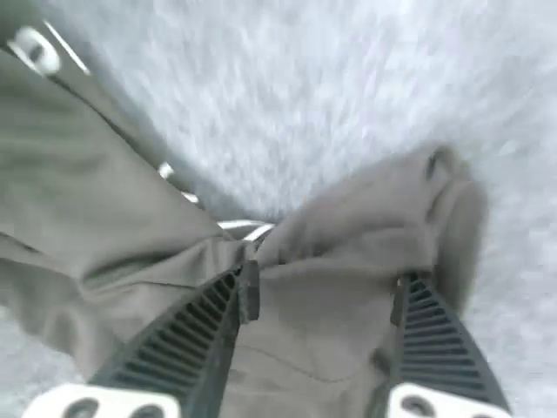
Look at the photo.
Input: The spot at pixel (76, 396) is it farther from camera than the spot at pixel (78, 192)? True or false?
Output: False
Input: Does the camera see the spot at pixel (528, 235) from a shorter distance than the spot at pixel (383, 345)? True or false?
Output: False
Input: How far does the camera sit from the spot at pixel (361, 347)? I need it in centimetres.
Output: 16.1 centimeters
